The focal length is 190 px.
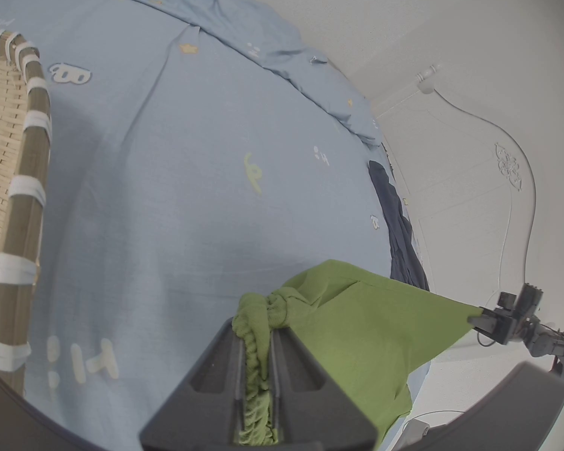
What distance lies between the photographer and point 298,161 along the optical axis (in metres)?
0.300

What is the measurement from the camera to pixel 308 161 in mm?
327

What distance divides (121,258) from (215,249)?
75mm

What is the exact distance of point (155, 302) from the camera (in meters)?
0.112

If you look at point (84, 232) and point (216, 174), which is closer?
point (84, 232)

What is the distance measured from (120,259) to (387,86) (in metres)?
1.603

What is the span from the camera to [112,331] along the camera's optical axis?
8.5 cm

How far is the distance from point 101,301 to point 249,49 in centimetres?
48.8

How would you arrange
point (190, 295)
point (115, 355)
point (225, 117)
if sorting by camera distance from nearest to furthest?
point (115, 355)
point (190, 295)
point (225, 117)

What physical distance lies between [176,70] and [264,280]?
27.7 cm

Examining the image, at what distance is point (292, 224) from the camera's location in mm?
241

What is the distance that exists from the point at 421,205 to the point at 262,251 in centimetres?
97.6

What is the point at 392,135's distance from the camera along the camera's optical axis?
39.33 inches

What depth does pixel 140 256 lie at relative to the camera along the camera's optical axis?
4.48 inches

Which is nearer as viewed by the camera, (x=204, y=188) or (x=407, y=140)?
(x=204, y=188)

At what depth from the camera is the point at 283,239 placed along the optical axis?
222mm

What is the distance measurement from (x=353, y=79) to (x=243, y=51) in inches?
57.37

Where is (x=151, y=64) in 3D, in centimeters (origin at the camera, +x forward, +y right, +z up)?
(15.7, -15.1, 19.5)

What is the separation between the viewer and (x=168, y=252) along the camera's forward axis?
129mm

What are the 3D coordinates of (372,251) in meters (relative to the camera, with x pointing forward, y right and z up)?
(0.407, 0.197, -0.056)

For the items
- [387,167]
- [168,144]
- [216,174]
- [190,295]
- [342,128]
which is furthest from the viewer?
[387,167]

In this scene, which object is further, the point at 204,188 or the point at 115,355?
the point at 204,188

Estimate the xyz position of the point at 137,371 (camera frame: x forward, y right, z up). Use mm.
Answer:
(87, -90, -98)
